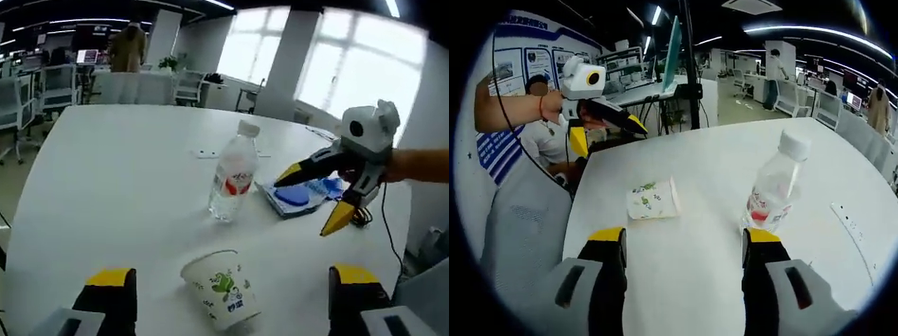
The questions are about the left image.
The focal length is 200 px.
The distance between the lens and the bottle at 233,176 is 11.7 inches.
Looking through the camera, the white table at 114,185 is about 13.4 inches away.
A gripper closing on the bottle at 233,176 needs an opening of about 2.4 inches.
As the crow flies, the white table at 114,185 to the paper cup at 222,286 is 11.4 inches.
